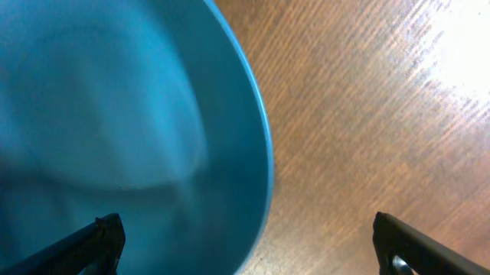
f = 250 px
Operator: Please estimate the fingertips' distance from the bowl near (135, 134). No need to be exact.
Robot: 9 cm
